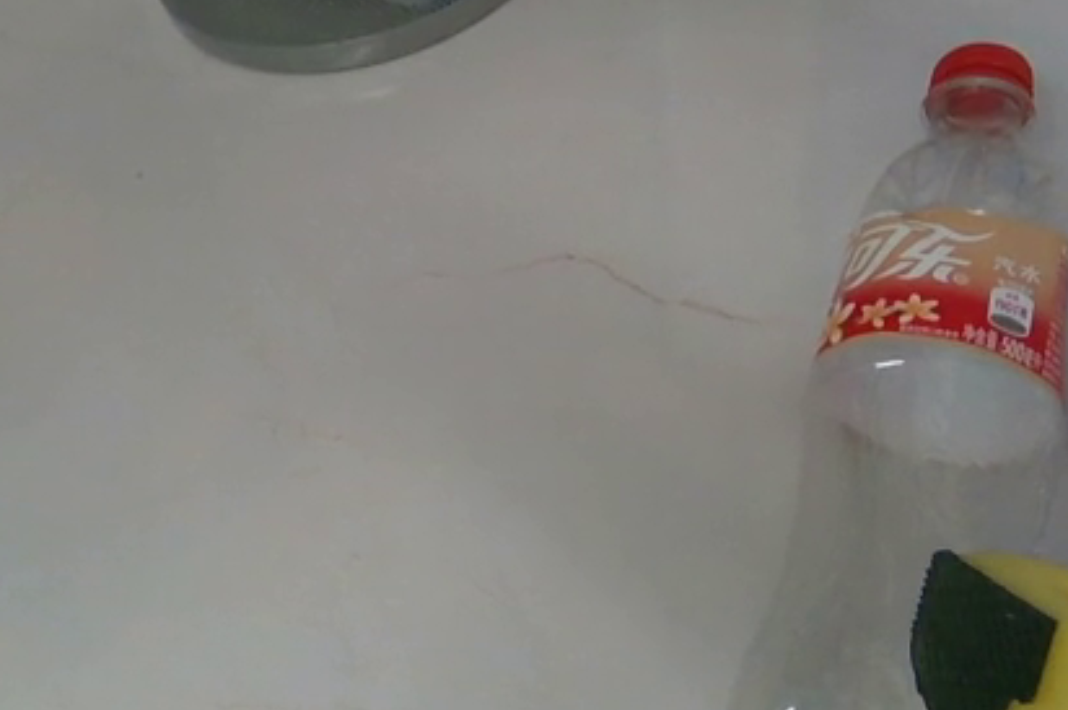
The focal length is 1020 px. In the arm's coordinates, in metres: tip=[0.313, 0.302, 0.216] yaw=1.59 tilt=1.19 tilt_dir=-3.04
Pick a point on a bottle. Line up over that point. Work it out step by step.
Bottle: pixel (934, 434)
Spot straight below the gripper: below the image
Gap right in the image: about 0.101 m
Gap up in the image: about 0.096 m
Image right, in the arm's axes = (cos(yaw), sin(yaw)) = (cos(1.59), sin(1.59)) = (-0.019, 1.000)
Image up, in the arm's axes = (-sin(yaw), cos(yaw)) = (-1.000, -0.019)
Move = gap right * image right + gap up * image up = 0.101 * (-0.019, 1.000) + 0.096 * (-1.000, -0.019) = (-0.098, 0.099) m
Target = tip + move = (0.313, 0.302) + (-0.098, 0.099) = (0.215, 0.401) m
Length of the move = sqrt((-0.098)^2 + 0.099^2) = 0.139 m
Already lined up (within 0.02 m)? 0.139 >= 0.02, so no
